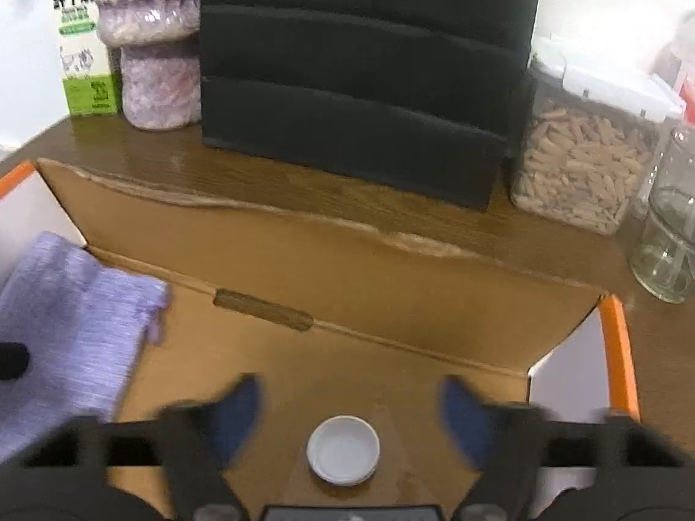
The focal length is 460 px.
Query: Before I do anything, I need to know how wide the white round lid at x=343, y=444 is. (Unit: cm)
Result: Approx. 3.1 cm
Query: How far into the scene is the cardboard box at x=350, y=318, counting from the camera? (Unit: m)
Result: Approx. 0.232 m
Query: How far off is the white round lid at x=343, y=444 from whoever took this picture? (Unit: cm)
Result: Approx. 18.4 cm
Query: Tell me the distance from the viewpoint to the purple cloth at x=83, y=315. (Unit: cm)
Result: Approx. 22.0 cm
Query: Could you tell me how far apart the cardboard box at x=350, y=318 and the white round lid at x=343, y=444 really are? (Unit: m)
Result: Approx. 0.069 m
